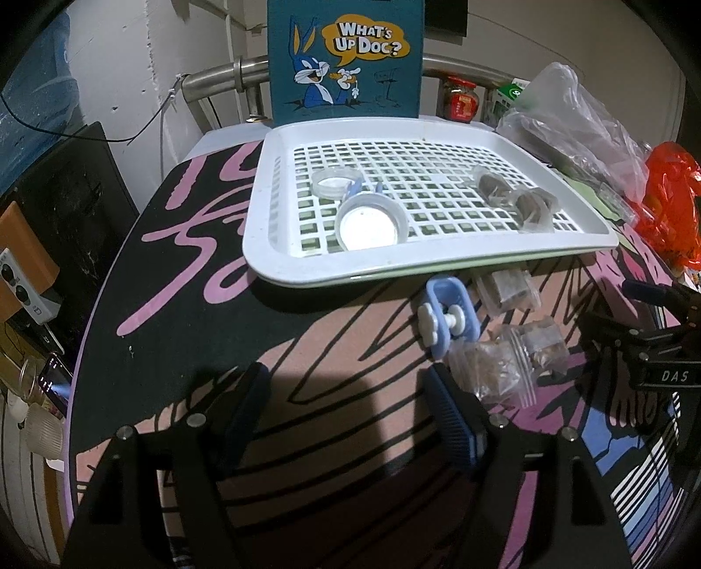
What is the distance between the surface at (x=287, y=496) and the blue clip seen at (x=446, y=317), measured point to point in mm? Digits only. -> 113
The surface at (x=314, y=264) from the surface at (x=380, y=101), distance in mm? Digits only. -> 419
Need to know how much deeper the surface at (x=380, y=101) is than the surface at (x=154, y=273). Measure in mm. Digits only. -> 210
The blue clip seen at (x=446, y=317) closer than 320 mm to the lens? Reply YES or NO. -> YES
